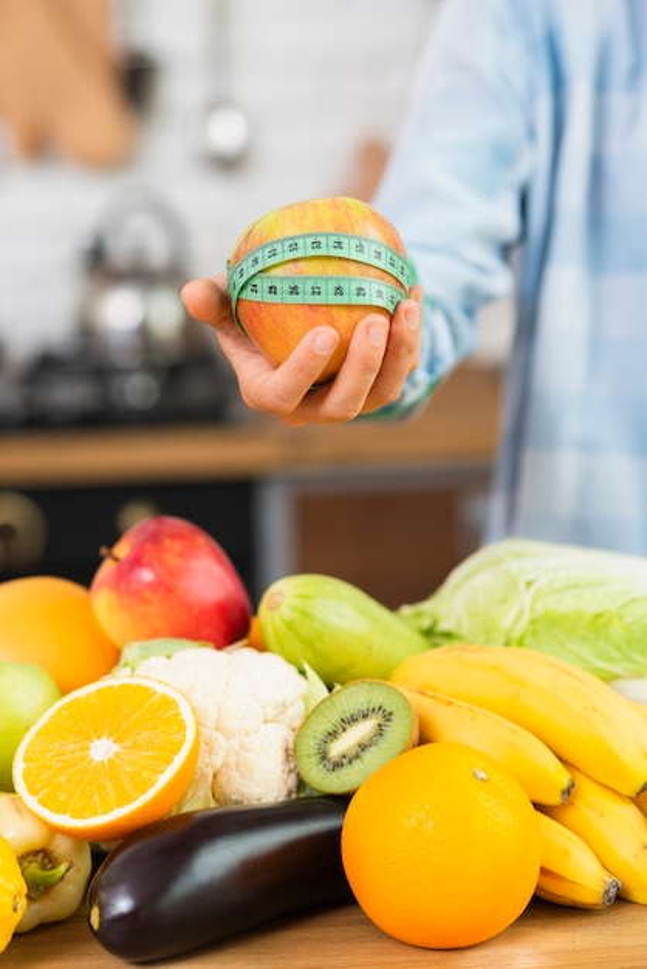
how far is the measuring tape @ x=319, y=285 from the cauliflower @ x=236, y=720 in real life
7.9 inches
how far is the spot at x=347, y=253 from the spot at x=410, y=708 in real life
8.2 inches
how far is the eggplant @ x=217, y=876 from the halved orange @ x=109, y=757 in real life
2.8 inches
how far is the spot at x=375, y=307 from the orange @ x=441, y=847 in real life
10.1 inches
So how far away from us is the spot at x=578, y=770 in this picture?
32.5 inches
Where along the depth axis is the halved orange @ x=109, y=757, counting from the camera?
31.6 inches
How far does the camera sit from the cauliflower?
33.7 inches
